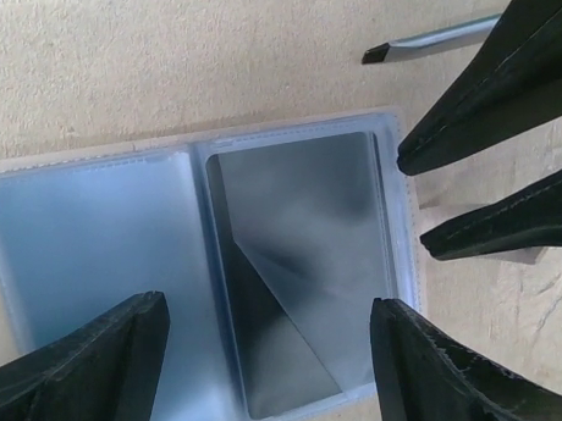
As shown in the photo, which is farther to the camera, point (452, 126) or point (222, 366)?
point (222, 366)

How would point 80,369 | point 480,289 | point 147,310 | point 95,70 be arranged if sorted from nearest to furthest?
point 80,369
point 147,310
point 95,70
point 480,289

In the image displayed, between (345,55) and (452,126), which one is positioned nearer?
(452,126)

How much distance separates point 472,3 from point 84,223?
0.17 metres

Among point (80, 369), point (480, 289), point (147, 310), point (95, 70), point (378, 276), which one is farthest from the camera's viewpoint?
point (480, 289)

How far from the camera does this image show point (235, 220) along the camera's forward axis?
0.514ft

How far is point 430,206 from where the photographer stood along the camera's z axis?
0.21 meters

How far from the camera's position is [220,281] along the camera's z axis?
0.528 feet

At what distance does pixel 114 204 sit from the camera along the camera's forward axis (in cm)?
14.9

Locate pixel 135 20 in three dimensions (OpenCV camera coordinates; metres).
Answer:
(-0.043, -0.056, 0.156)

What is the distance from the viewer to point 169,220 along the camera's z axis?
0.15m

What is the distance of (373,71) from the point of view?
0.19m

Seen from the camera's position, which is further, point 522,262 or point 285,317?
point 522,262

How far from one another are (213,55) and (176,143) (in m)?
0.03

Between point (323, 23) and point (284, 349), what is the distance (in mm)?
111

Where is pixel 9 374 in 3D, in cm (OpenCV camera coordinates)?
(-4.6, 2.7, 8.8)

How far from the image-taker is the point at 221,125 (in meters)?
0.17

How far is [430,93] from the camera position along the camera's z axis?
0.675ft

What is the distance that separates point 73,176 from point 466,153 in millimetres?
110

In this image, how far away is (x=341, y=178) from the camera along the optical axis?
0.17 m

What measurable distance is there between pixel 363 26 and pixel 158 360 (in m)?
0.13

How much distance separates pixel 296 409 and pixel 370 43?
0.13 m

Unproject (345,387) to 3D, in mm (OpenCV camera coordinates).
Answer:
(22, 60, 177)
